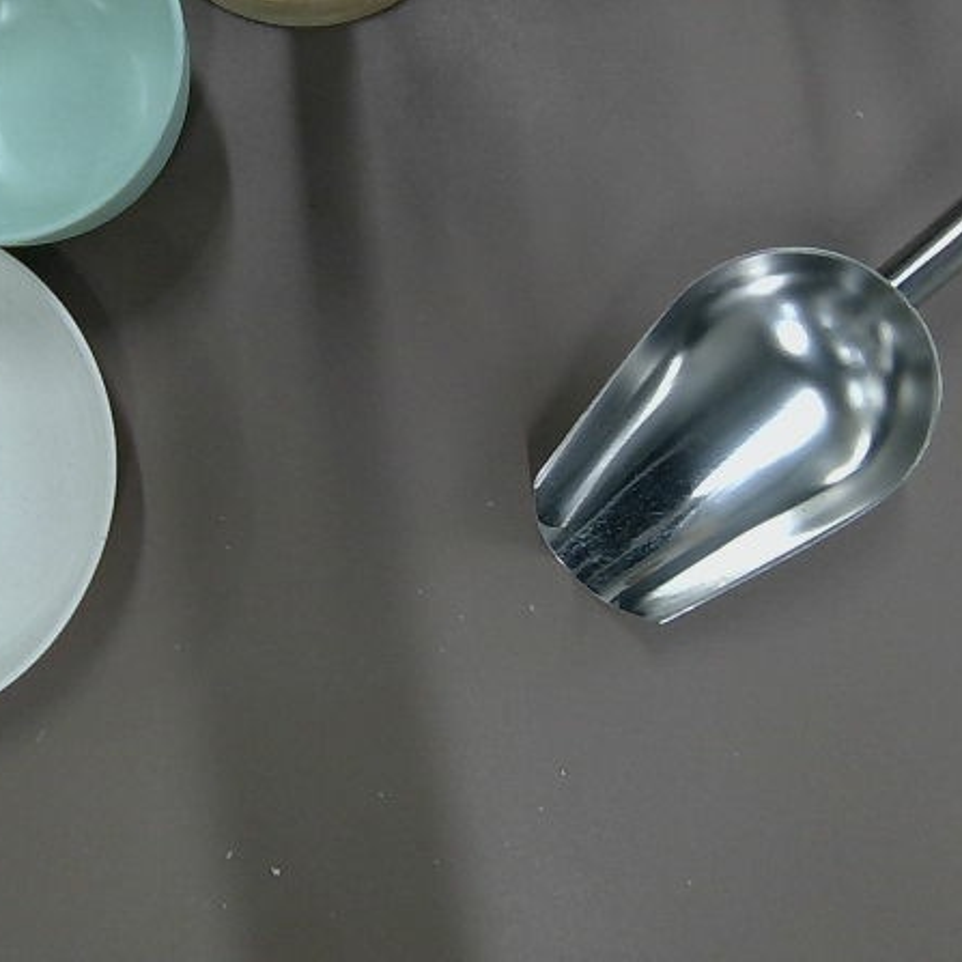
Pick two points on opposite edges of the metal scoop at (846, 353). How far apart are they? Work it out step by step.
Actual size ≈ 8.5 cm
Opposite edges: (789, 249), (912, 471)
Size in pixels = √((912 - 789)² + (471 - 249)²) = 254 px
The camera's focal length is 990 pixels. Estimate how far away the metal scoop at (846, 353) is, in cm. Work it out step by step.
Depth = focal length · actual size / size in pixels = 990 · 8.5 / 254 = 33.1 cm
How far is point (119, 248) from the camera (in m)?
0.401
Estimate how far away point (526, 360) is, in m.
0.384
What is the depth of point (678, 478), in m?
0.354
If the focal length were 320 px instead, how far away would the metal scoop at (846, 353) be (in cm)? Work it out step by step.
Depth = focal length · actual size / size in pixels = 320 · 8.5 / 254 = 10.7 cm
